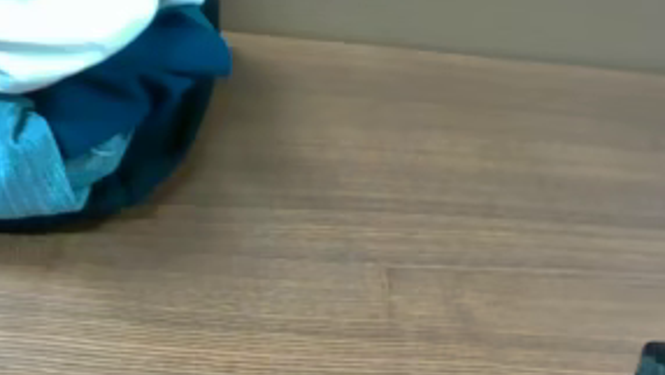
Query: Next: the spot at pixel 22,164 or the spot at pixel 456,180, which is closer to the camera?
Result: the spot at pixel 22,164
Query: Depth of the spot at pixel 166,108 from the viewer?
Result: 39.3 cm
Query: The spot at pixel 415,115 is how far from the camera?
Result: 54.5 cm
Query: Is the spot at pixel 126,36 in front of the spot at pixel 654,282, as seen from the camera? Answer yes or no.
Result: yes
Query: How far does the camera sit from the spot at pixel 368,238?
Result: 41.7 cm
Query: Tell me the distance between the spot at pixel 22,164 and the spot at pixel 126,36.
Result: 7.4 cm
